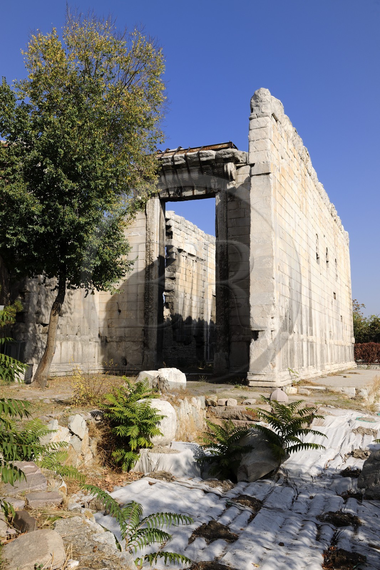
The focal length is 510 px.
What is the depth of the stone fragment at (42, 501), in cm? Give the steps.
Edge pixels: (26, 500), (62, 499)
Actual size ≈ 42.6 cm
Size in pixels = √((62 − 26)² + (500 − 499)²) = 36 px
Distance = focal length × actual size ÷ size in pixels = 510 × 42.6 ÷ 36 = 603.5 cm
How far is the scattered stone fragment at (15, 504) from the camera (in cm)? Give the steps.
Edge pixels: (3, 499), (25, 504)
Actual size ≈ 27.1 cm
Size in pixels = √((25 − 3)² + (504 − 499)²) = 23 px
Distance = focal length × actual size ÷ size in pixels = 510 × 27.1 ÷ 23 = 600.9 cm
